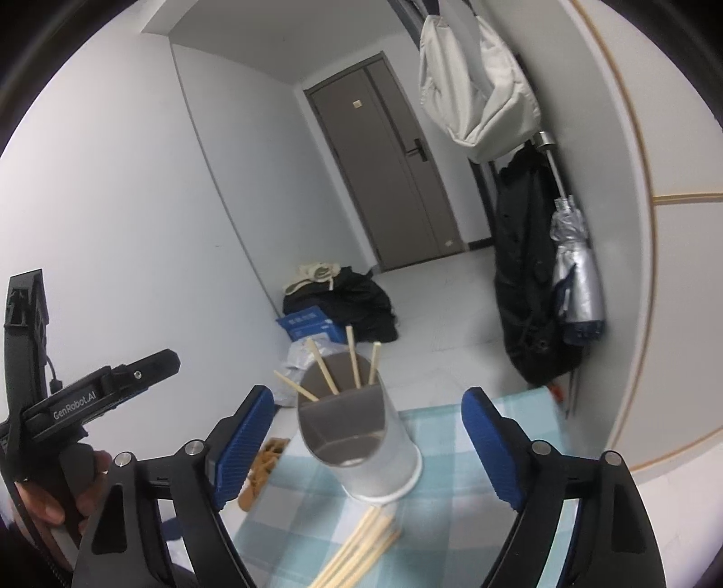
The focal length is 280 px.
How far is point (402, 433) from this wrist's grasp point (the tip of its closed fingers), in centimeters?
20.3

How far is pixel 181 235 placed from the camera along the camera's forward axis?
3.198 ft

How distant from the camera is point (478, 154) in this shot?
1.163 feet

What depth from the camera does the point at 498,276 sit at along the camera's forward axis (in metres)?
0.447

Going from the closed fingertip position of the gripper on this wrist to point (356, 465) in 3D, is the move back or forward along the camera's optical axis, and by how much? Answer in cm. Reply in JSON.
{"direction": "forward", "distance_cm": 12.5}

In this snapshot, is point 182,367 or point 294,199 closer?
point 182,367

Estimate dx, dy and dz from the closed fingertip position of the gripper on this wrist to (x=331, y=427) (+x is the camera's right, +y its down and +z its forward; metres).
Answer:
(-0.045, 0.098, 0.179)

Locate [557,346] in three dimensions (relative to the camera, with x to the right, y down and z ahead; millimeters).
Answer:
(328, 57, 405)

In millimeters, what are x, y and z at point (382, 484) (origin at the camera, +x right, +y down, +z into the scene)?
(15, 196, 278)

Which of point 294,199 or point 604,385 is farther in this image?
point 294,199

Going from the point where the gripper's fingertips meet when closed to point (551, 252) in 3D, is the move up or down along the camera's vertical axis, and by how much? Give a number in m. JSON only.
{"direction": "up", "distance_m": 0.133}

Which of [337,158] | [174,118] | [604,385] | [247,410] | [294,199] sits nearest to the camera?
[247,410]

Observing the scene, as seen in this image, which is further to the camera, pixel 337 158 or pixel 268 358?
pixel 337 158

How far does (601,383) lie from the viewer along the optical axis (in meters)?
0.353

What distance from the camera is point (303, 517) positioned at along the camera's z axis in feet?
1.000

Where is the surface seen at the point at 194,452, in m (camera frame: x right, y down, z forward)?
(-0.054, 0.043, 0.067)

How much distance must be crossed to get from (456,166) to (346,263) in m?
1.244

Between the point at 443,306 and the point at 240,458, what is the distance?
63.67 inches

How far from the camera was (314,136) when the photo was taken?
7.076 ft

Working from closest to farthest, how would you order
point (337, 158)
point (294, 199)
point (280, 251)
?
point (280, 251) < point (294, 199) < point (337, 158)

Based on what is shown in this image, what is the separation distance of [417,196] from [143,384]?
7.998 feet

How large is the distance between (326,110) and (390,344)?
2156 millimetres

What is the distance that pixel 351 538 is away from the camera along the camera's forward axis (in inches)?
10.16

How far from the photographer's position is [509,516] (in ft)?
0.696

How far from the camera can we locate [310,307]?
4.417 feet

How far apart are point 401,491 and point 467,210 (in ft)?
7.616

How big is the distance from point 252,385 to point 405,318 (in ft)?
3.116
